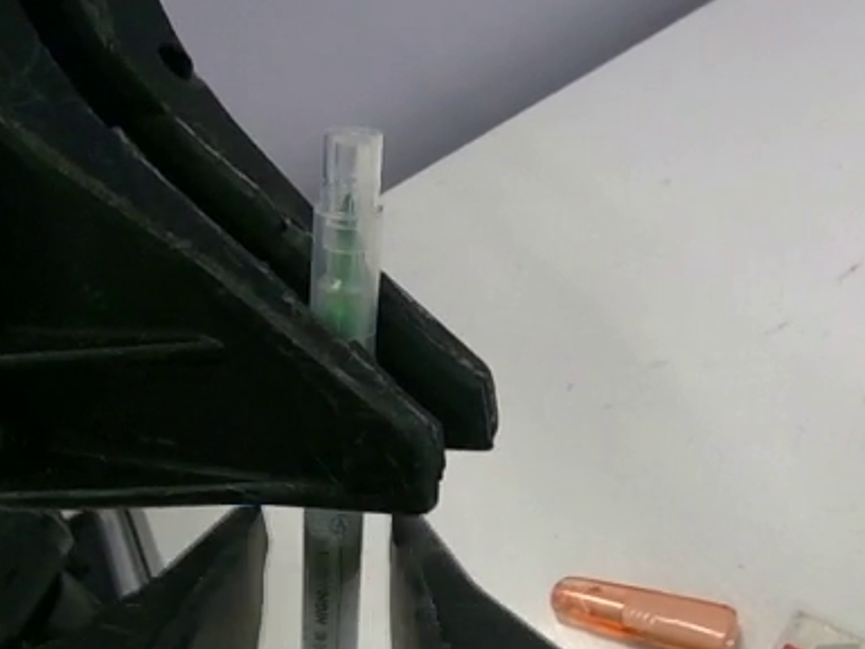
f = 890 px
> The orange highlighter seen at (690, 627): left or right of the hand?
right
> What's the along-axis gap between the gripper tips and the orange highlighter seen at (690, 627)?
3.9 in
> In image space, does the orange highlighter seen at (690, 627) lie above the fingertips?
no
